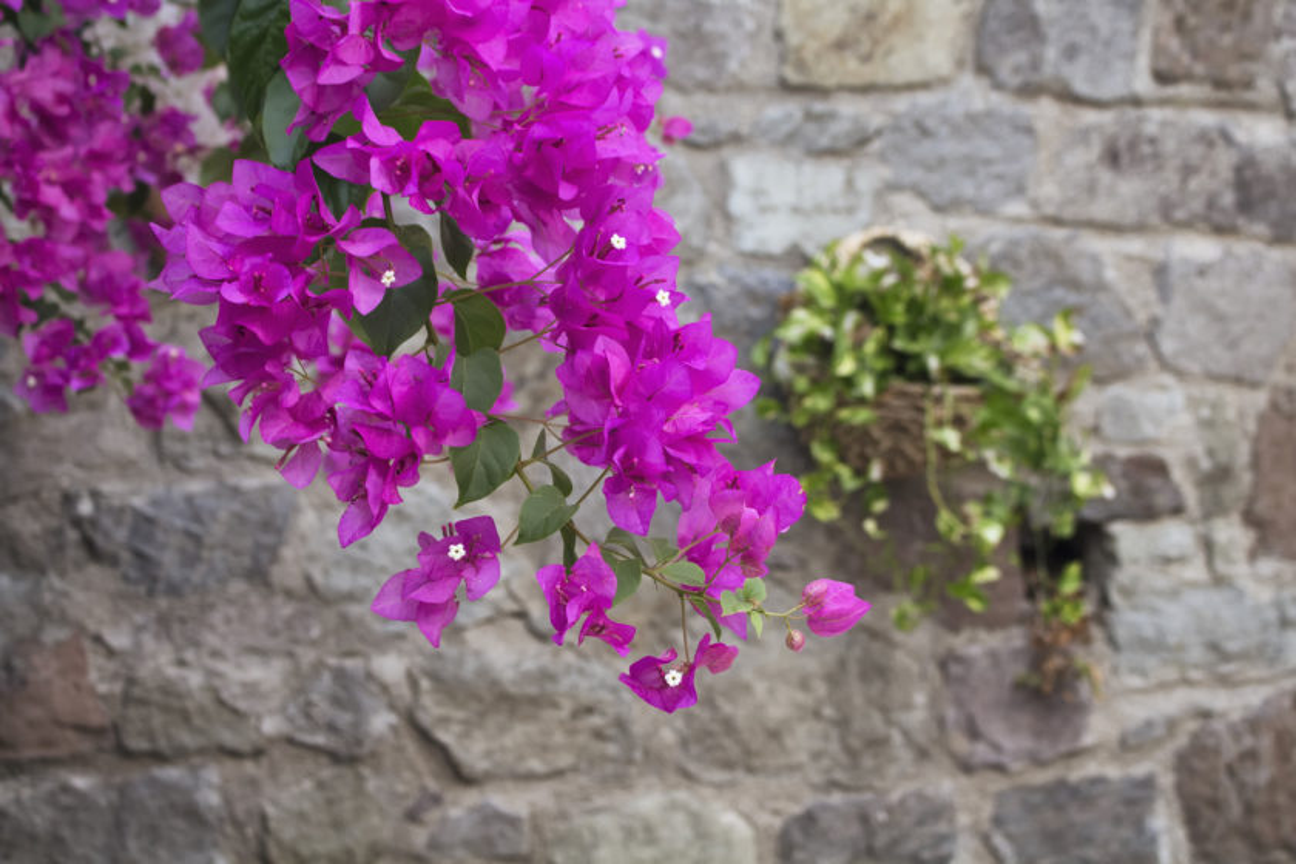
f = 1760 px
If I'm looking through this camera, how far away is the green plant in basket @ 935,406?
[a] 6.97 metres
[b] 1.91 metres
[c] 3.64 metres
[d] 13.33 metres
b
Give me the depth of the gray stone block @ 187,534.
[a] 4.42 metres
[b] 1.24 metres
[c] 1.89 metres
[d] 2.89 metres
c
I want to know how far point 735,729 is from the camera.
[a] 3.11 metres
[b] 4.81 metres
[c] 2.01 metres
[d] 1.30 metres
c
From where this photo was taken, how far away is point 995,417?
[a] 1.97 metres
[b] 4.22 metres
a
